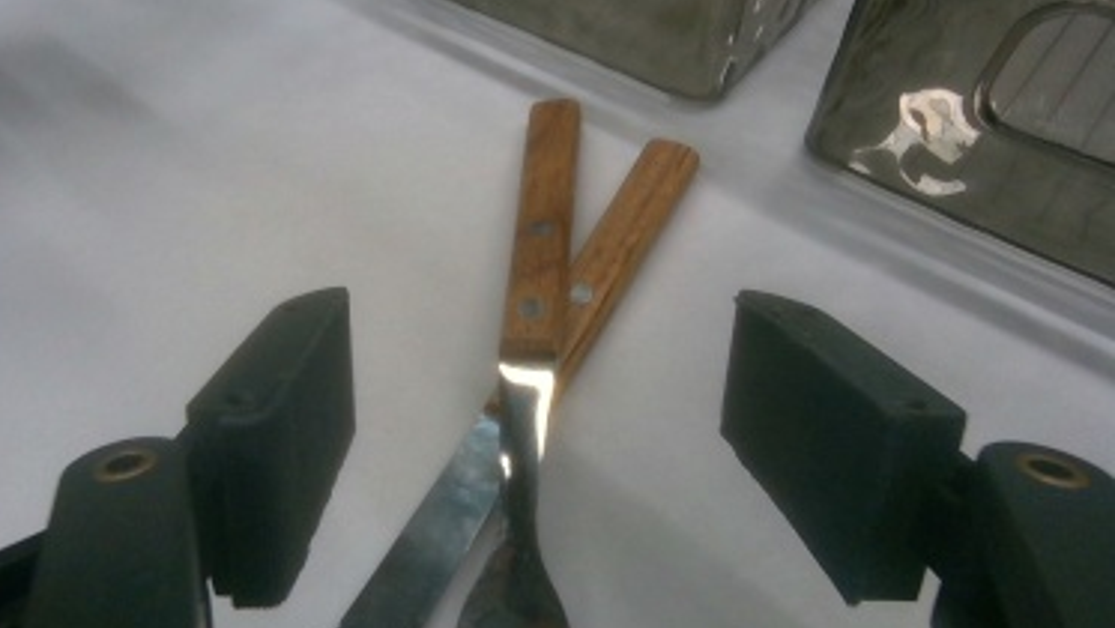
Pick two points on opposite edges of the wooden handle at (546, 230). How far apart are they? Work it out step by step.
True size ≈ 1.3 cm
Endpoints: (518, 227), (568, 233)
Size in the image = √((568 - 518)² + (233 - 227)²) = 50 px
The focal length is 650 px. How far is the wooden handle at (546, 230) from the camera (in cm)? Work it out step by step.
Distance = focal length × true size / size in the image = 650 × 1.3 / 50 = 16.9 cm
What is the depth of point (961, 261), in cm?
16.6
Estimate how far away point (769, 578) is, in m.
0.129
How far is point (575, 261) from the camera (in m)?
0.171
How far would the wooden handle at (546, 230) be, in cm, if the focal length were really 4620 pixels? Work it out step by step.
Distance = focal length × true size / size in the image = 4620 × 1.3 / 50 = 120.1 cm
